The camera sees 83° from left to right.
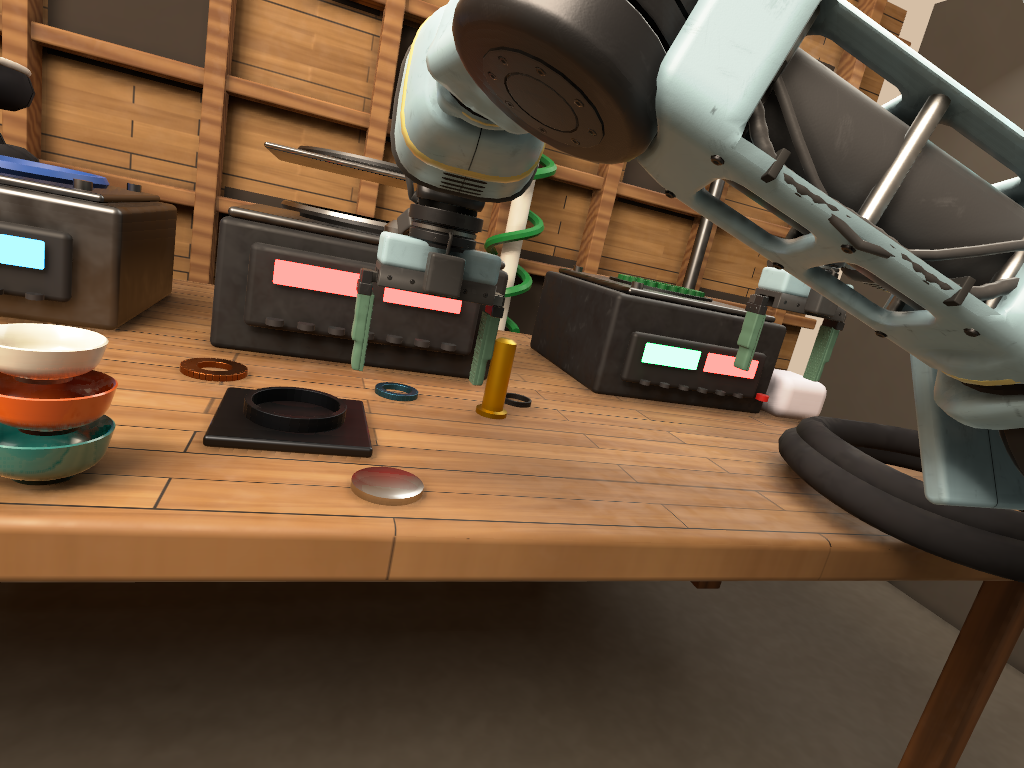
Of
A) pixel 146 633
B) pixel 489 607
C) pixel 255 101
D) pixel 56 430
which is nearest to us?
pixel 56 430

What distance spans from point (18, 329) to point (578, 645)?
4.901 feet

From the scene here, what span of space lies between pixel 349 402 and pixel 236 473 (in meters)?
0.249

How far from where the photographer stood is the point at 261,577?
1.681 ft

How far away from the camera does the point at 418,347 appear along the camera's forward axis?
1.065 meters

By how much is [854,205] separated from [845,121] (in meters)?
0.033

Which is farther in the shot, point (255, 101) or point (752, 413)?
point (255, 101)

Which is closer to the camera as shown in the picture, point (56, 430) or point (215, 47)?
point (56, 430)

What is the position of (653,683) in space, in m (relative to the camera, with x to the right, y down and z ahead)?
(0.375, 0.794, 1.532)

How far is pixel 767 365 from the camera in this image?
1358 mm

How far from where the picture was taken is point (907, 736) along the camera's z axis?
1.541 m

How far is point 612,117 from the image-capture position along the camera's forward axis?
0.224m

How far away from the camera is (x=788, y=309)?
71.9cm

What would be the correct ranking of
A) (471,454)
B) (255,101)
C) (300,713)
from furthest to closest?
1. (255,101)
2. (300,713)
3. (471,454)

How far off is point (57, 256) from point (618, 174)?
73.65 inches

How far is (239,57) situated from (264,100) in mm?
168

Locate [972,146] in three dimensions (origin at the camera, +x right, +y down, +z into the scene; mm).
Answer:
(1841, -950, 2312)

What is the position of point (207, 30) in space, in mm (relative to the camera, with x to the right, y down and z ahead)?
(-915, -1063, 1738)

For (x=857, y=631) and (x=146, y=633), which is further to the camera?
(x=857, y=631)

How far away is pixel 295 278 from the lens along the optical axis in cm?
95.7

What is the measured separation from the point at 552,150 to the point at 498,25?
219.0cm

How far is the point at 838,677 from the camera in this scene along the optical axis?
172.5cm

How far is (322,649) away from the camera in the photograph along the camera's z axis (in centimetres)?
140.4
